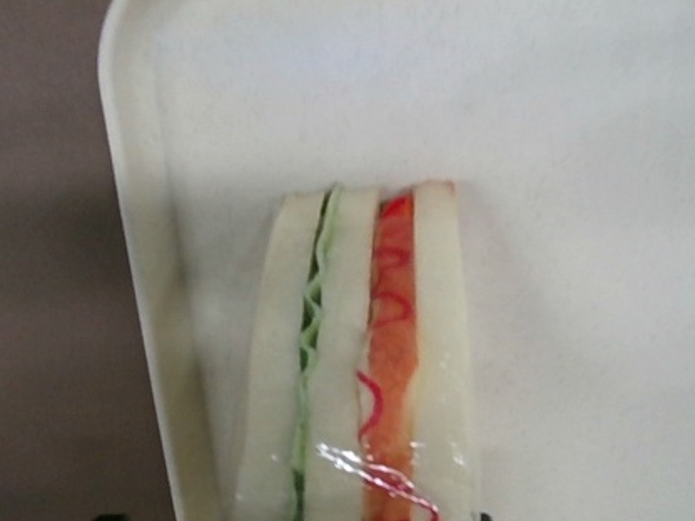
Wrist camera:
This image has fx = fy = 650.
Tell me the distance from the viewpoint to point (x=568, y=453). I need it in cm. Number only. 20
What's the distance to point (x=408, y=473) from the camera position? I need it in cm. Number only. 13
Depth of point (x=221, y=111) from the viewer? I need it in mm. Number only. 183
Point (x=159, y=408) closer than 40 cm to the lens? yes
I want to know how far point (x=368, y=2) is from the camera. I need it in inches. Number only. 7
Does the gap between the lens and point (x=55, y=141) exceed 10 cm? yes
